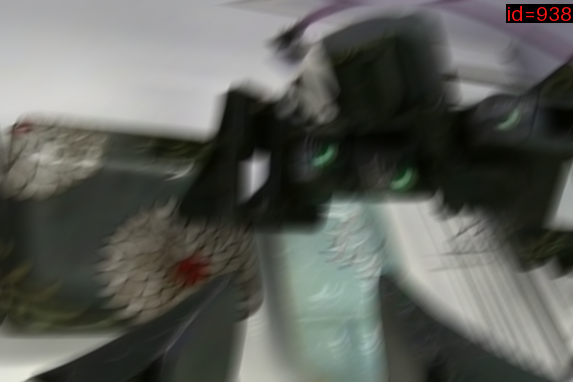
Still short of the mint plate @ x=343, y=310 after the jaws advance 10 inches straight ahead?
nope
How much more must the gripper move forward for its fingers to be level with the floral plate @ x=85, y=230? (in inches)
6.9 inches
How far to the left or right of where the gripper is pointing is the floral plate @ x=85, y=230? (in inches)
7.4 inches left
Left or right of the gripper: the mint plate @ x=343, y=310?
right
